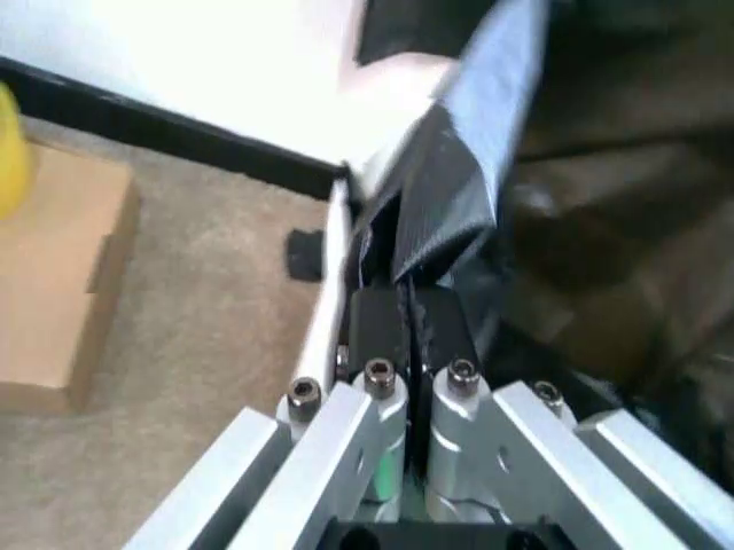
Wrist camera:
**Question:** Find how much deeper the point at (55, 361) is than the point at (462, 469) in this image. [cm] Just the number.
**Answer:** 21.0

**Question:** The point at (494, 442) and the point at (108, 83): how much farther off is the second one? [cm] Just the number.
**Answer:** 31.0

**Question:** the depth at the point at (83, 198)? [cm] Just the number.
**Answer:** 35.7

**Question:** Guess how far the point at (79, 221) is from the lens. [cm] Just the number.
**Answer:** 34.8

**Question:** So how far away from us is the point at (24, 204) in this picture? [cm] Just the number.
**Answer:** 33.1

